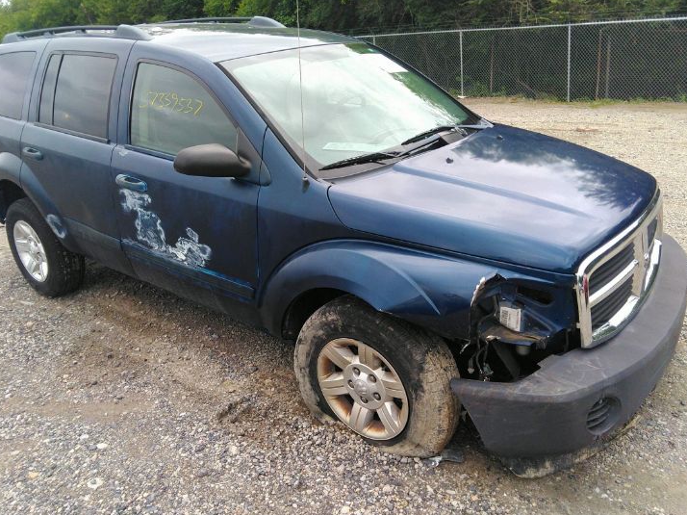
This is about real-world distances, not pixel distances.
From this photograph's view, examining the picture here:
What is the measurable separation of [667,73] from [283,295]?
46.1 feet

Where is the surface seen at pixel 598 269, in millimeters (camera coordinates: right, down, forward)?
(1048, 46, 2640)

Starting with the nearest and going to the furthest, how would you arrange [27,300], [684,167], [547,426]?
[547,426]
[27,300]
[684,167]

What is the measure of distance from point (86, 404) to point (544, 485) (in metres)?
2.46

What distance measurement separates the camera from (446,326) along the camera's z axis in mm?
2584

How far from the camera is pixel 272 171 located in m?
3.10

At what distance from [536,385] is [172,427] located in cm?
187

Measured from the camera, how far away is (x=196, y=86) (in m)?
3.43

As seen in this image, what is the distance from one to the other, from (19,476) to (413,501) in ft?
6.11

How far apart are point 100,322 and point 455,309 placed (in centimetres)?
300

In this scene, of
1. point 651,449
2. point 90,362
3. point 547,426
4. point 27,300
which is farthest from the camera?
point 27,300

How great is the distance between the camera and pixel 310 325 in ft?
10.1

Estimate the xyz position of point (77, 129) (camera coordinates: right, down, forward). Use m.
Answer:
(-1.76, -0.85, 4.12)

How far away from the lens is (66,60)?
426 cm

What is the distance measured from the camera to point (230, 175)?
312cm

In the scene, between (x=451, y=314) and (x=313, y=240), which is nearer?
(x=451, y=314)

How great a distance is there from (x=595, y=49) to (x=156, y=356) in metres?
14.2

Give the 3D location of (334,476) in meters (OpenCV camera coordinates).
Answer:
(-0.04, 0.99, 2.90)

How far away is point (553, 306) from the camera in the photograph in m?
2.57

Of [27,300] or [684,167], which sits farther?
[684,167]

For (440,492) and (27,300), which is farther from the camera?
(27,300)

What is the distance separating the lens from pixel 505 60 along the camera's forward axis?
16.8 metres

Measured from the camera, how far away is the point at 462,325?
2.55 m
